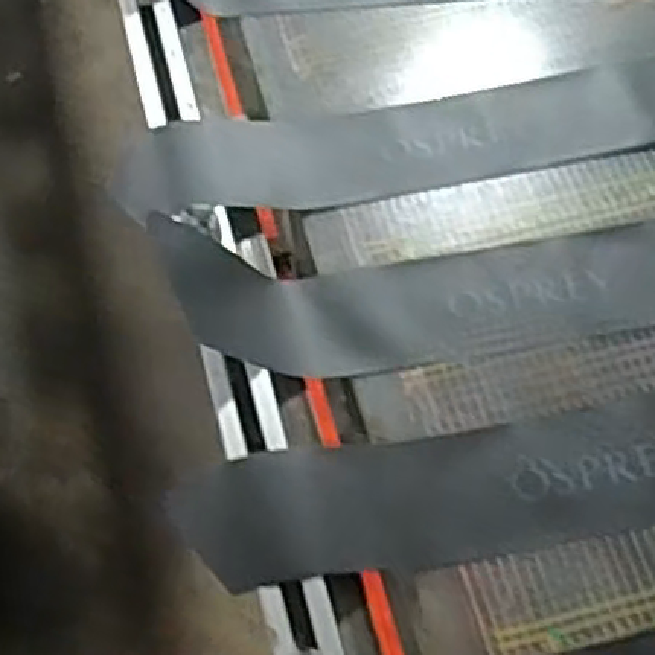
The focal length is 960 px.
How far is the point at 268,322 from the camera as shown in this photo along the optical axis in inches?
33.55

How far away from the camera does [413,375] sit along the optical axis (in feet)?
2.753

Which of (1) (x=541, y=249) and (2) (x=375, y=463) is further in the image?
(1) (x=541, y=249)

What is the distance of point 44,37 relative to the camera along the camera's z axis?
2.253 metres

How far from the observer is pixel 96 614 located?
151.0cm

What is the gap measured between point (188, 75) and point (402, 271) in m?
0.328

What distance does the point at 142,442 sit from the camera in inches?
65.22

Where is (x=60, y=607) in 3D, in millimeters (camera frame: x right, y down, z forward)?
(-434, 453, 1521)

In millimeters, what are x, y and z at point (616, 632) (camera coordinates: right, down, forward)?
(219, 230, 699)

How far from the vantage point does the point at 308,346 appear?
84.5 cm

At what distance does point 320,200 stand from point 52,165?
1173mm

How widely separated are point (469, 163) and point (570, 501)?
0.366 metres

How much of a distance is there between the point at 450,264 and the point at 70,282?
3.589ft

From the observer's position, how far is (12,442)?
1.672m

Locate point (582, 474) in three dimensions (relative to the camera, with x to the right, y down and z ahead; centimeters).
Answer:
(20.7, 12.0, 77.0)

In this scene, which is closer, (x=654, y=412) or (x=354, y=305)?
(x=654, y=412)

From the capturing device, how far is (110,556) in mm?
1565

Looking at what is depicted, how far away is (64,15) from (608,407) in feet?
6.001

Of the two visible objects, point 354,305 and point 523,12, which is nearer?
point 354,305

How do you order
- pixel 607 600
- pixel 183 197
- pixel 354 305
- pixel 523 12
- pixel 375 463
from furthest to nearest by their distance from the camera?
pixel 523 12, pixel 183 197, pixel 354 305, pixel 375 463, pixel 607 600

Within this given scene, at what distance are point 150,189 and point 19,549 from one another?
2.779ft

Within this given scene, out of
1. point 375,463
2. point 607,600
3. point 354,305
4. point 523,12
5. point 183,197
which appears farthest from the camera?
point 523,12

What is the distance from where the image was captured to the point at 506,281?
892mm
